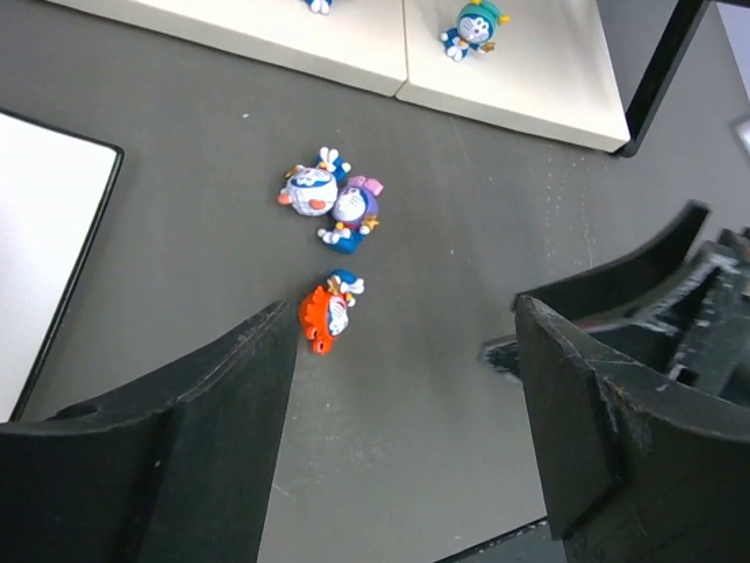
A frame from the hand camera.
Operator: In a y-up frame laid over the photo, is the y component of the offset vector from the blue toy located at column 357, row 209 toward the orange-headed toy located at column 323, row 316 positive or negative?
Robot: negative
Operator: If this photo were turned upside down, which would then appear higher in it: the orange-headed toy located at column 323, row 316 or the blue toy located at column 357, row 209?
Robot: the orange-headed toy
